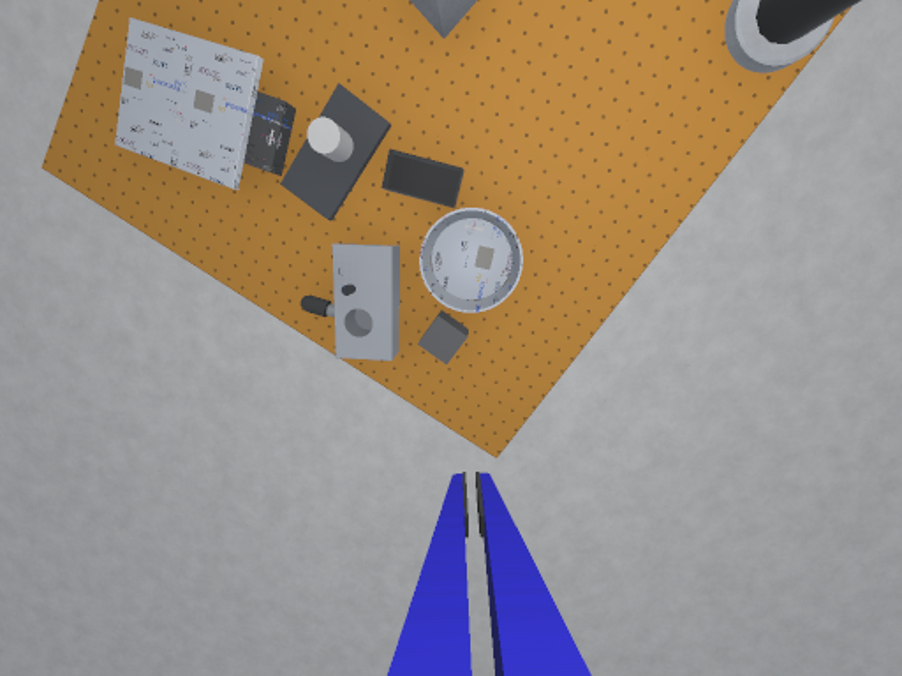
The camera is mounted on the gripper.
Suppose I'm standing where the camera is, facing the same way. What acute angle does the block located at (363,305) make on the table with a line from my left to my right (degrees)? roughly 88°
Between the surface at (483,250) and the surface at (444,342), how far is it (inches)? roughly 4.5 in
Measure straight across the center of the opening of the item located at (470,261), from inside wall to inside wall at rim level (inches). roughly 4.1 in
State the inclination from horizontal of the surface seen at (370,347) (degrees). roughly 0°
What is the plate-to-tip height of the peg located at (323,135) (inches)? roughly 1.7 in
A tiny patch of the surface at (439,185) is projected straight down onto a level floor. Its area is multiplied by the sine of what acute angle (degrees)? roughly 90°
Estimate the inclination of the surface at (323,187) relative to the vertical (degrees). roughly 90°
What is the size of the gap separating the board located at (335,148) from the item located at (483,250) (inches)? roughly 4.2 in
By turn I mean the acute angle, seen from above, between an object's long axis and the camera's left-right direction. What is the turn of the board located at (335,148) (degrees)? roughly 53°
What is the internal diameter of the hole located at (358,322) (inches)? roughly 1.3 in
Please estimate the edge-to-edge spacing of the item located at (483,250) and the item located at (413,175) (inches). roughly 0.3 in
